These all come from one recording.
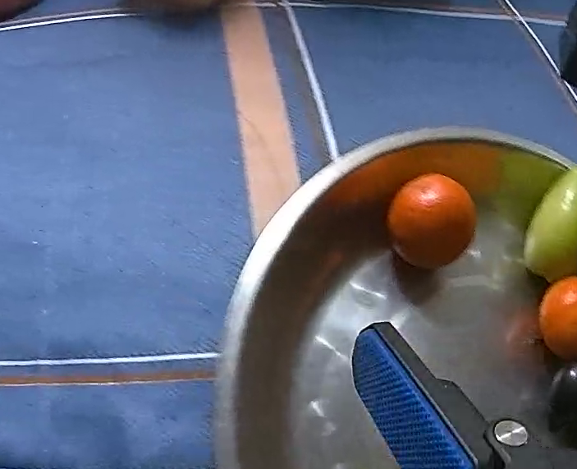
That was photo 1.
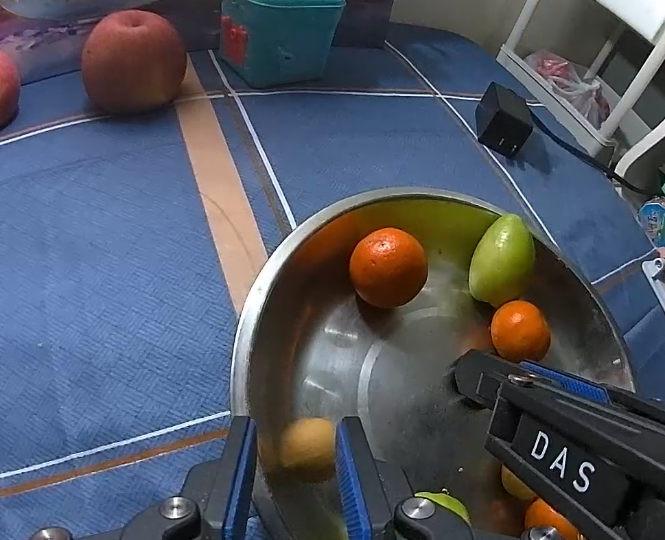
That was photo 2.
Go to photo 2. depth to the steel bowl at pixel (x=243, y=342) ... 15.6 centimetres
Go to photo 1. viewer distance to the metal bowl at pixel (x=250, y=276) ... 17.6 centimetres
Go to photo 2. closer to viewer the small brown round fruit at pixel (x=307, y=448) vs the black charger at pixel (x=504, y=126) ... the small brown round fruit
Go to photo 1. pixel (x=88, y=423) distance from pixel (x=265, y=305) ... 7.9 centimetres
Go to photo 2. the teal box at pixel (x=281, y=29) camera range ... 27.0 centimetres
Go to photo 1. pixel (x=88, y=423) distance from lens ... 16.9 centimetres
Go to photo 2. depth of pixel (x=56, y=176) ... 21.4 centimetres
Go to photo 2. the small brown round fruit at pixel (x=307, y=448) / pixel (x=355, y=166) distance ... 19.0 centimetres
